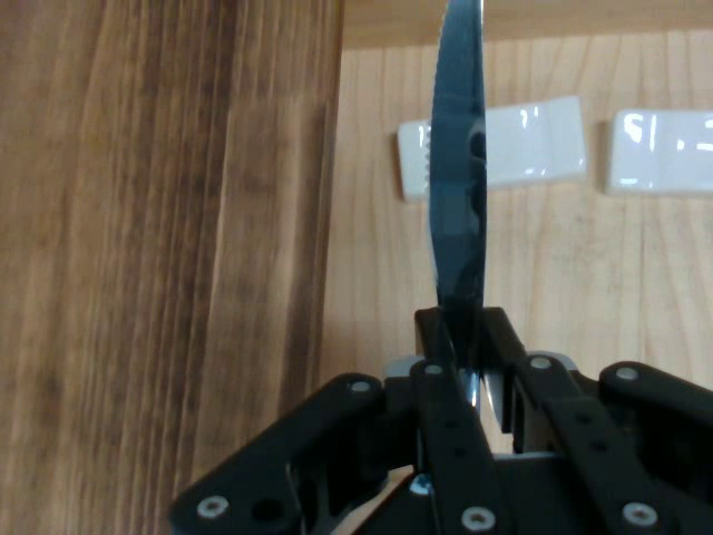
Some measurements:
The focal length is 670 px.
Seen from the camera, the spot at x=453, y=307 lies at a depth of 7 inches.
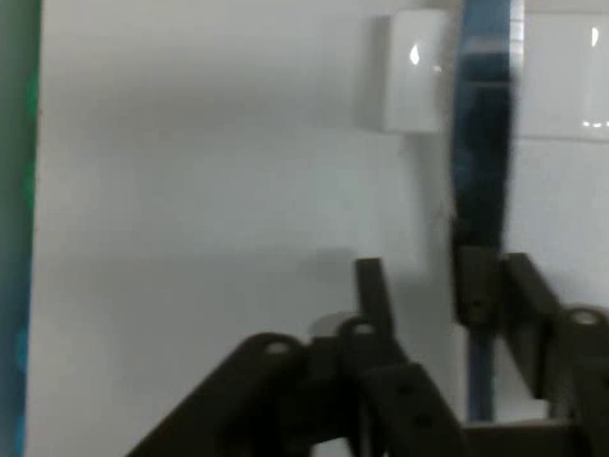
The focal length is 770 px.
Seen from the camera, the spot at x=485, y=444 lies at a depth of 4 inches.
